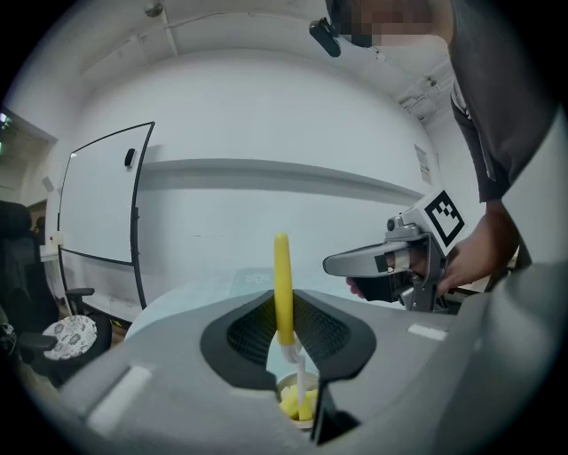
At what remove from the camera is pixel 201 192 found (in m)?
0.89

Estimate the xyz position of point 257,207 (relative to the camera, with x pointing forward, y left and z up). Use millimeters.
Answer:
(981, 196, 119)

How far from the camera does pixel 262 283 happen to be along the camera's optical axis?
27.49 inches

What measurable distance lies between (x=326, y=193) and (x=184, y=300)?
1.18m

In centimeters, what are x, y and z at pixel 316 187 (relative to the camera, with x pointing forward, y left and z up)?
(108.6, -27.1, 29.9)

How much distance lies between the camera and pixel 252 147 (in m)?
0.83

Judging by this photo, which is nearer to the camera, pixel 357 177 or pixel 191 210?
pixel 191 210

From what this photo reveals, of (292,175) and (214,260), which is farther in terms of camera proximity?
(292,175)

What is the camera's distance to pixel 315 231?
3.514 feet

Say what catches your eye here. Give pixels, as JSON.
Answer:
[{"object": "whiteboard", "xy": [97, 195]}]

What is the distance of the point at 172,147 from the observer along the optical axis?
2.328ft

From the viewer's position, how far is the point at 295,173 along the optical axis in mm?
1047

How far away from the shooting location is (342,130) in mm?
994

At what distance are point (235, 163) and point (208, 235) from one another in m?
0.56

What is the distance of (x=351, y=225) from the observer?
45.30 inches

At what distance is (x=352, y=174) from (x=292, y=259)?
2.802ft

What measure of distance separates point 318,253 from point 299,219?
32.1cm
